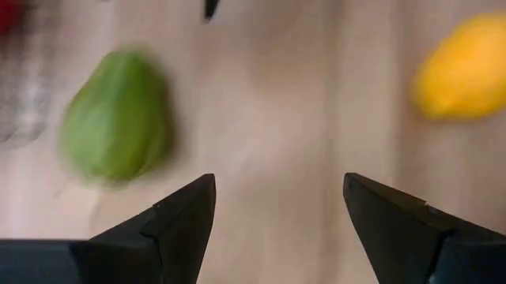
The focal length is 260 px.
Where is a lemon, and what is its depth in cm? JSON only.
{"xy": [461, 77], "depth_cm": 14.2}
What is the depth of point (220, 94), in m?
0.208
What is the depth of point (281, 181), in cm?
19.5
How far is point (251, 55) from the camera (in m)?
0.207
